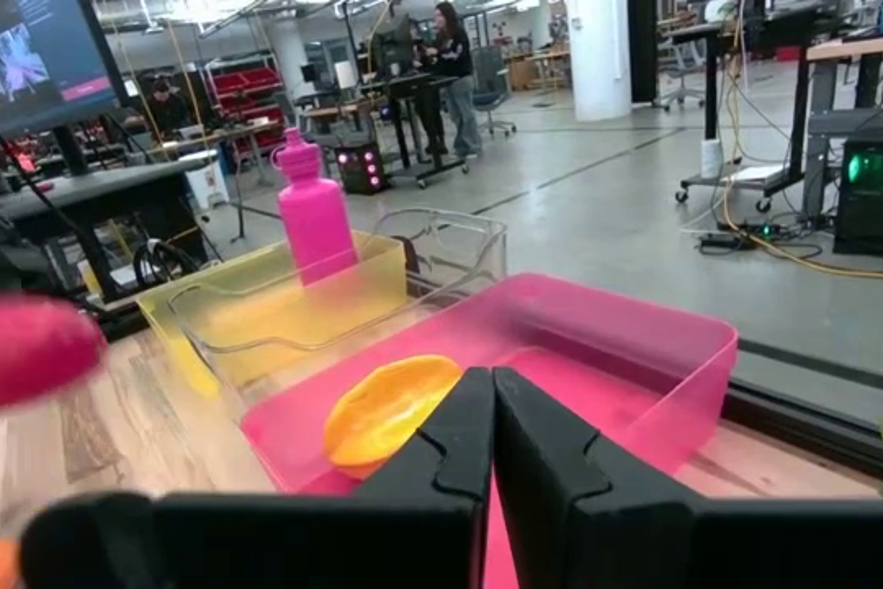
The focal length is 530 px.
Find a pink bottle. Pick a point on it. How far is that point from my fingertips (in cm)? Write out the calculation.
Where the fingertips would meet: pixel (491, 386), depth ≈ 10.9 cm
Pink bottle: pixel (311, 198), depth ≈ 58.1 cm
Ahead = object depth - fingertip depth = 58.1 - 10.9 = 47.2 cm
Right of the fingertips ≈ -15.2 cm
Down from the fingertips ≈ -12.6 cm
Distance = sqrt(ahead^2 + right^2 + down^2) = sqrt(47.2^2 + (-15.2)^2 + (-12.6)^2) = 51.2 cm
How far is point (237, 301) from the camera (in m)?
0.660
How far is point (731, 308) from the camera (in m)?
2.131
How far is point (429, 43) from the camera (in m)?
4.588
